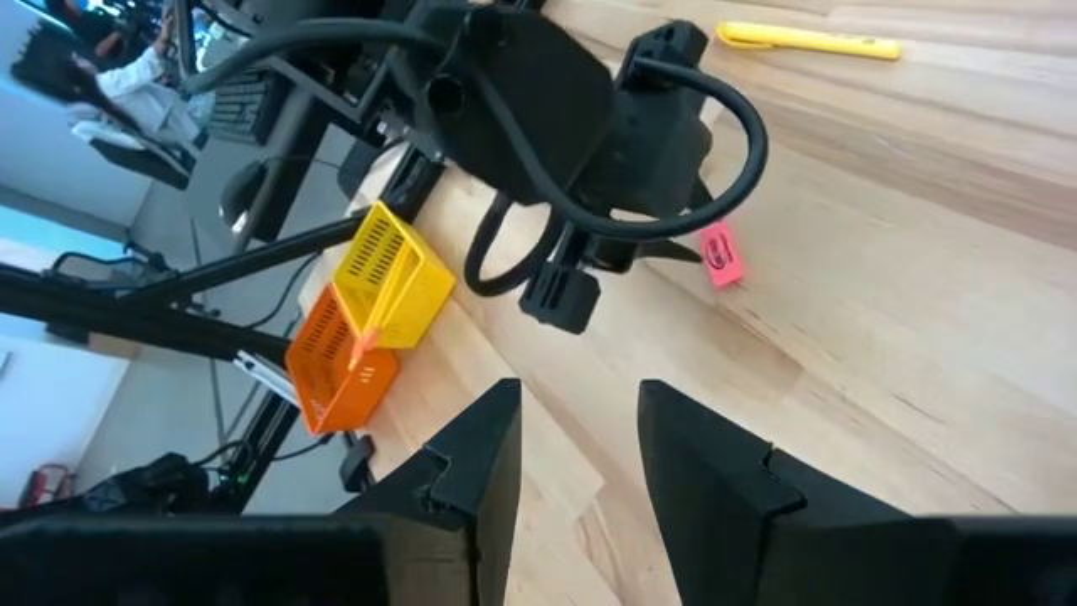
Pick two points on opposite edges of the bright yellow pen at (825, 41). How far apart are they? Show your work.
Physical size ≈ 13.1 cm
Edges: (717, 33), (901, 47)
Size in pixels = √((901 − 717)² + (47 − 33)²) = 185 px
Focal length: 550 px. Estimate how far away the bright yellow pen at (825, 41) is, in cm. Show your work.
Distance = focal length × physical size / size in pixels = 550 × 13.1 / 185 = 38.9 cm
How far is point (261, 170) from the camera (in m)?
0.894
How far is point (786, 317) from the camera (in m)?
0.326
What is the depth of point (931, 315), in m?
0.276
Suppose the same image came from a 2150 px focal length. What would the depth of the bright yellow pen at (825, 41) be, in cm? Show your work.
Distance = focal length × physical size / size in pixels = 2150 × 13.1 / 185 = 152.2 cm
